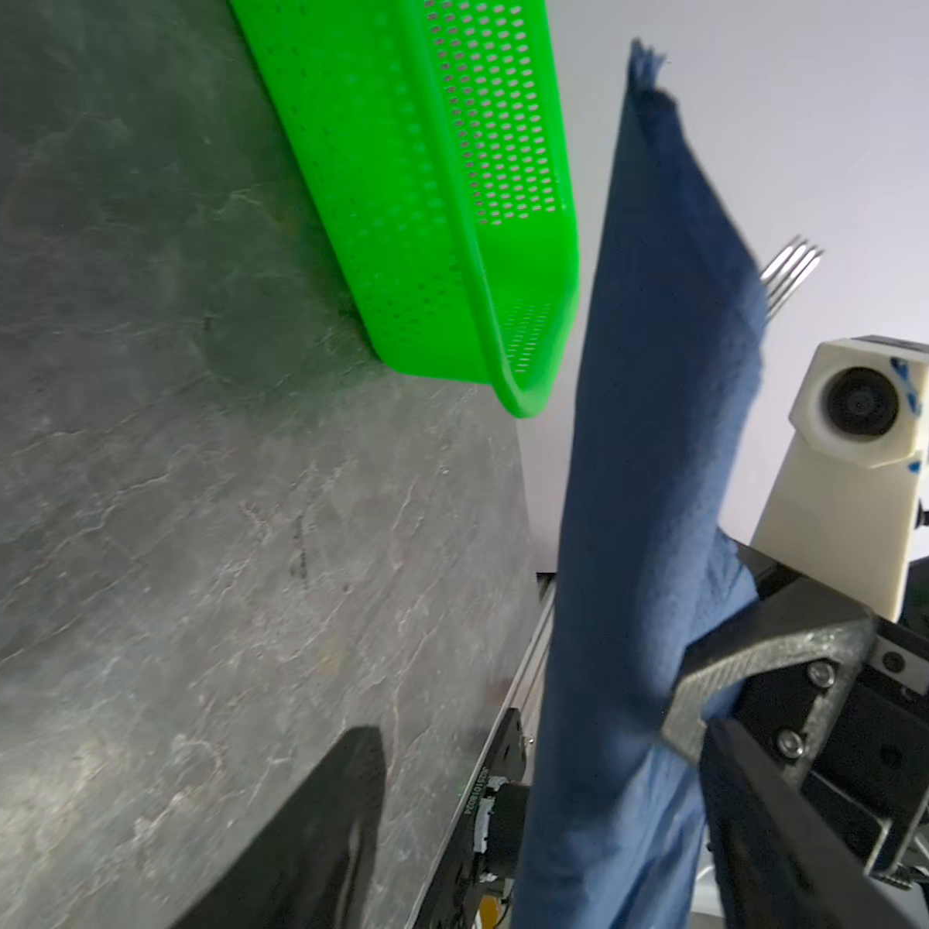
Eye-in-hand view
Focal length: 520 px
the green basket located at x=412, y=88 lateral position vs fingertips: 45 millimeters left
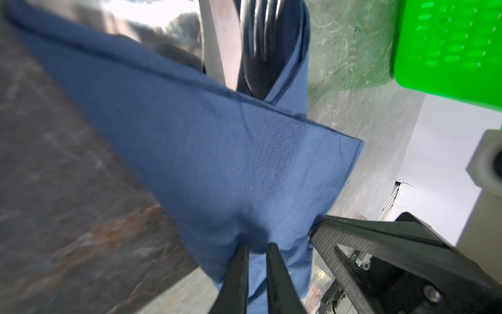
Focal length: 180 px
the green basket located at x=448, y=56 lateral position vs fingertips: 158 millimeters right
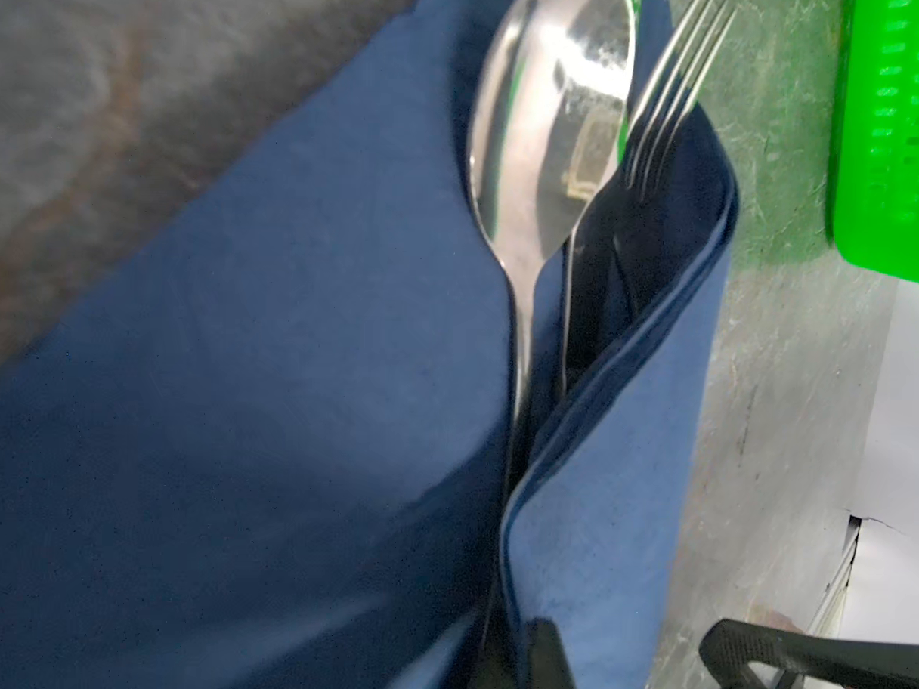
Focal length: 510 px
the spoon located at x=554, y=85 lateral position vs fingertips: 8 millimeters right
